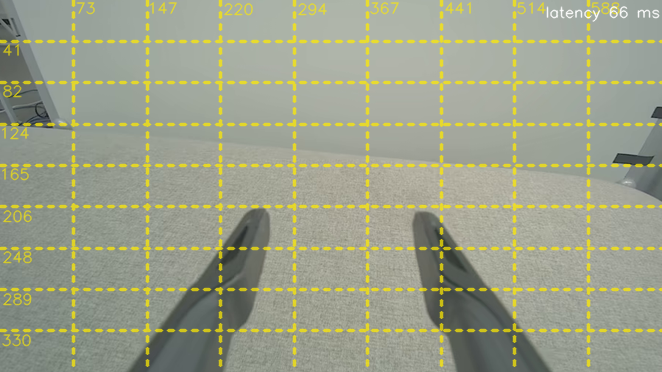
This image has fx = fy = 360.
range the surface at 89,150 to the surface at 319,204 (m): 0.307
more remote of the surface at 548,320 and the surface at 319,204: surface at 319,204
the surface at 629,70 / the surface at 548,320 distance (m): 0.511
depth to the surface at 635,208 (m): 0.402
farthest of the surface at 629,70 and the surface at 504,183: surface at 629,70
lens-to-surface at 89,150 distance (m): 0.442
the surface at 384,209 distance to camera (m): 0.361
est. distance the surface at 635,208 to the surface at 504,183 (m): 0.145
